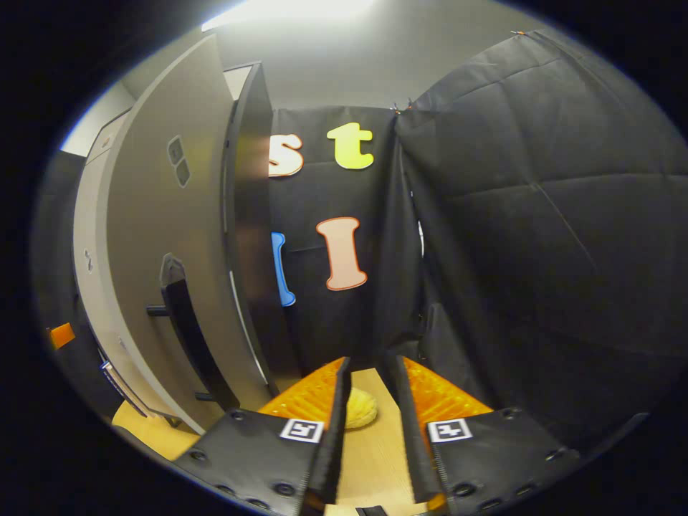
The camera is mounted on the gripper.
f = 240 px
The camera depth at the surface at column 289, row 270 is 83.4 cm.
Taking depth into account, the surface at column 362, row 156 and the surface at column 399, row 257 are 52.0 cm apart.
The surface at column 540, row 244 is at a depth of 36.9 cm.
From where the picture was taken, the surface at column 439, row 222 is about 78.6 cm away.
In the real scene, the surface at column 491, row 223 and the surface at column 540, row 244 are separated by 17.0 cm, point to point.
The segment joining the surface at column 289, row 270 and the surface at column 391, row 269 has a length of 41.9 cm.
From the viewpoint of this photo, the surface at column 491, row 223 is 52.0 cm away.
The surface at column 391, row 269 has a depth from the camera of 94.3 cm.
